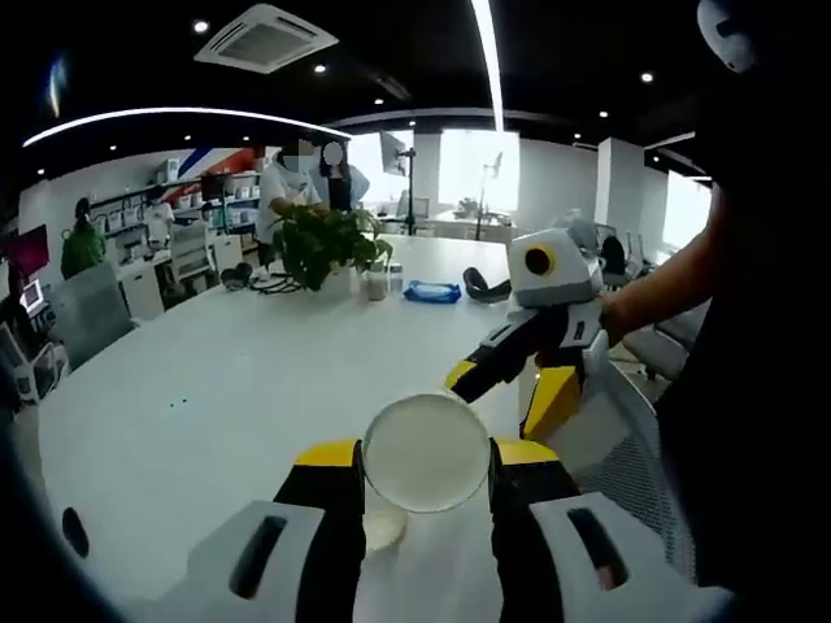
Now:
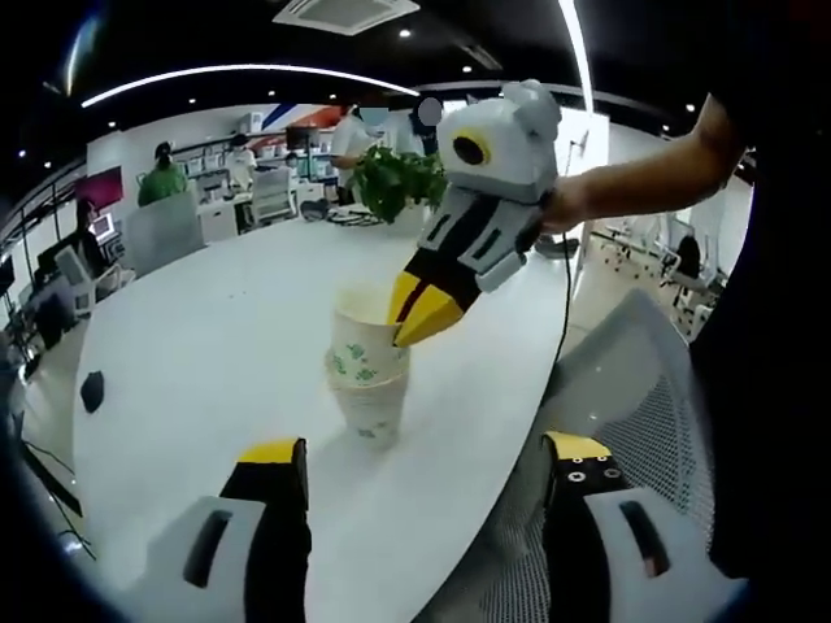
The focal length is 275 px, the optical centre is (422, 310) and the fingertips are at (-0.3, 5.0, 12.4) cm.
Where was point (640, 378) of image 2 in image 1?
[611, 436]
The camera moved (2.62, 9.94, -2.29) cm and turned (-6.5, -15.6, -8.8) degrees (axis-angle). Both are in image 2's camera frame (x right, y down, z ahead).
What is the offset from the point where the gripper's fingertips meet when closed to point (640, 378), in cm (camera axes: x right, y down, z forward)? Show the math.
Same point in image 1: (611, 436)
Lens distortion: too large to triangulate
Depth ≈ 22.6 cm
Right of the camera ≈ 24.1 cm
Down from the camera ≈ 7.5 cm
From the fingertips = (right, down, depth) − fingertips = (24.1, 7.5, 22.6) − (-0.3, 5.0, 12.4) = (24.4, 2.5, 10.2) cm
Is that point where the fingertips would close? no
